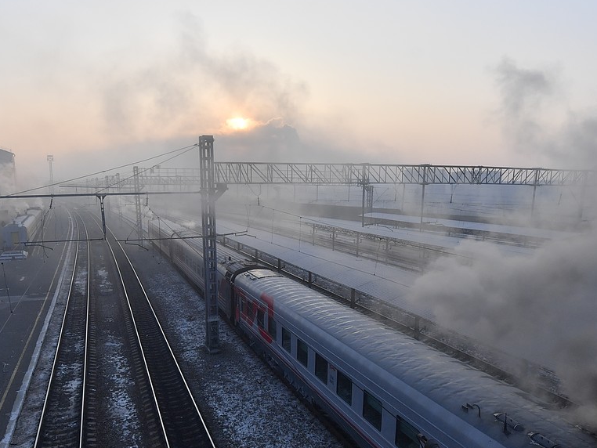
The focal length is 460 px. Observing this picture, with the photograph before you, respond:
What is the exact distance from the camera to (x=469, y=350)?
54.5 feet

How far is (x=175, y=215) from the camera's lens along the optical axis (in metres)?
58.4

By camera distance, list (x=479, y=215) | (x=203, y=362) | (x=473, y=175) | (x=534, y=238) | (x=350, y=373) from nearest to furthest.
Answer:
(x=350, y=373)
(x=203, y=362)
(x=534, y=238)
(x=473, y=175)
(x=479, y=215)

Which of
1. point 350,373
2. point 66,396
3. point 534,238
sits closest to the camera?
point 350,373

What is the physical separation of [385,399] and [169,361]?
32.0ft

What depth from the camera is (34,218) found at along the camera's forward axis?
56077mm

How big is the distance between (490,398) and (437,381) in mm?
902

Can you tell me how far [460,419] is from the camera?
703cm

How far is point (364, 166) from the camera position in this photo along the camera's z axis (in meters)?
37.0

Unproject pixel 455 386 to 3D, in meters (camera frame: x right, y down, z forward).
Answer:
(2.70, 2.83, 7.85)

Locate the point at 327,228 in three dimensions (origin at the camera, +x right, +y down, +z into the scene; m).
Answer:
(2.23, 0.49, 37.25)

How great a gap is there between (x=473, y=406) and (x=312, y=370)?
5071mm

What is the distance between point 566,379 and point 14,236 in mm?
40829

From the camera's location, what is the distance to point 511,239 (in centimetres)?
3064

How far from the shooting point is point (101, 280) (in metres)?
30.0

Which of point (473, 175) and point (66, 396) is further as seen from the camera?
point (473, 175)

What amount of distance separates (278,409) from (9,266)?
29.3 metres

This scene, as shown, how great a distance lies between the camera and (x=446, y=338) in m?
16.6

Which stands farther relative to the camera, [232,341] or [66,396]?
[232,341]

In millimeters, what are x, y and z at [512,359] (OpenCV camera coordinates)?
(5835, 3734, 12589)

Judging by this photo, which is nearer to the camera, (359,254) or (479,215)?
(359,254)

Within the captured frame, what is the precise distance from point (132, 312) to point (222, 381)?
30.8ft

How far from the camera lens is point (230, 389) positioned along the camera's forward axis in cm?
1381
